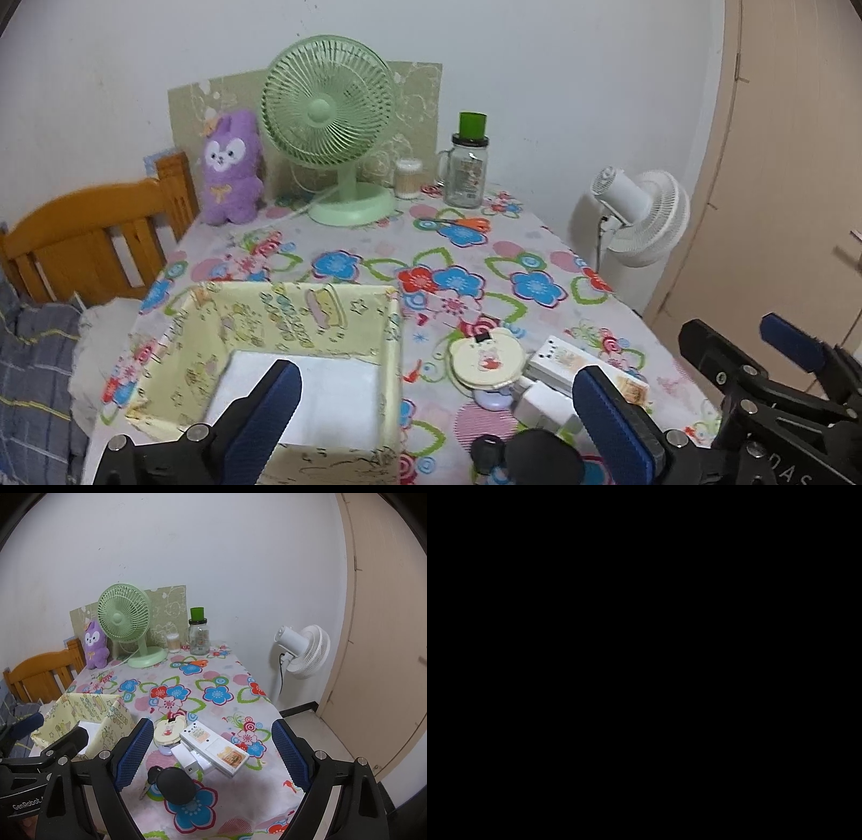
The distance separating the point at column 241, row 589 and the round cartoon compact at column 169, row 730 is roughly 67.3 centimeters.
Relative to the camera, the point at column 241, row 589 sits at a depth of 68.0 centimeters.
Looking through the camera, the black disc at column 176, row 785 is about 21.0 centimeters away.
The distance from the camera to the white charger block at column 187, row 758 comes out to 23.7 centimeters.
In this image, the point at column 342, row 640 is behind the round cartoon compact at column 169, row 730 by roughly 57.0 centimeters.
